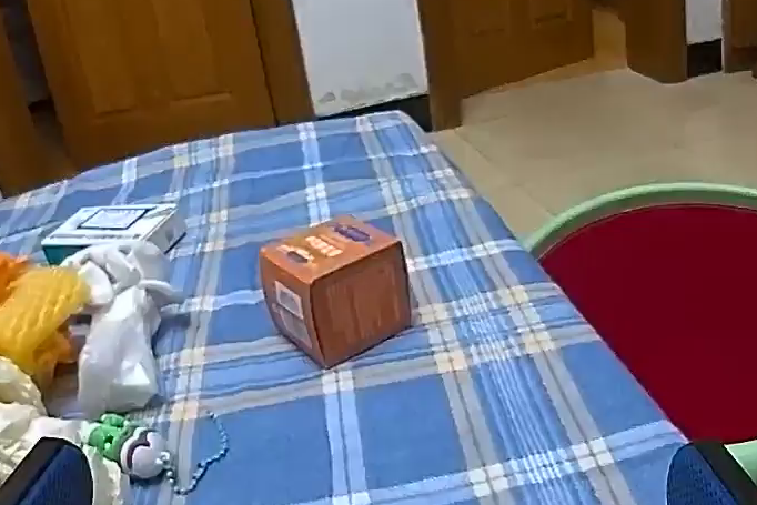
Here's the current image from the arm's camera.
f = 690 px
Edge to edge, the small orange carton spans 6.2 cm.
